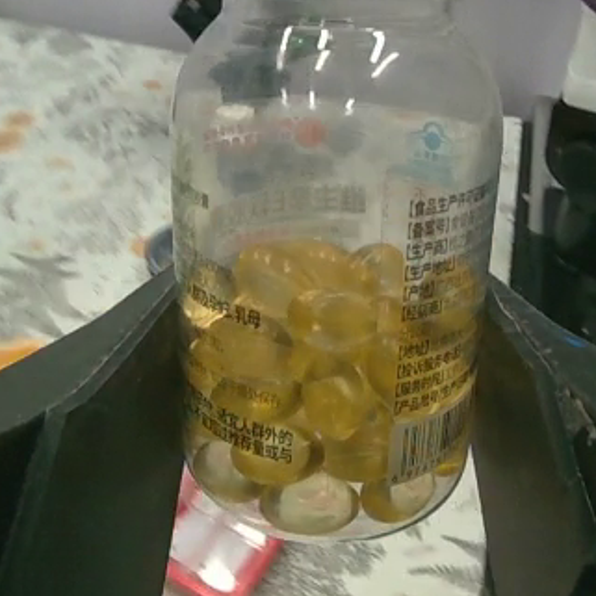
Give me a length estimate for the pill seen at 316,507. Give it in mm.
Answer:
Looks like 14 mm.
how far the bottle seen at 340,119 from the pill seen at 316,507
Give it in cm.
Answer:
Looks like 5.6 cm.
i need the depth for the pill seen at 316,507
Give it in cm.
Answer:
The depth is 10.5 cm.
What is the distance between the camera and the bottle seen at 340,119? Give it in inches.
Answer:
3.7 in.
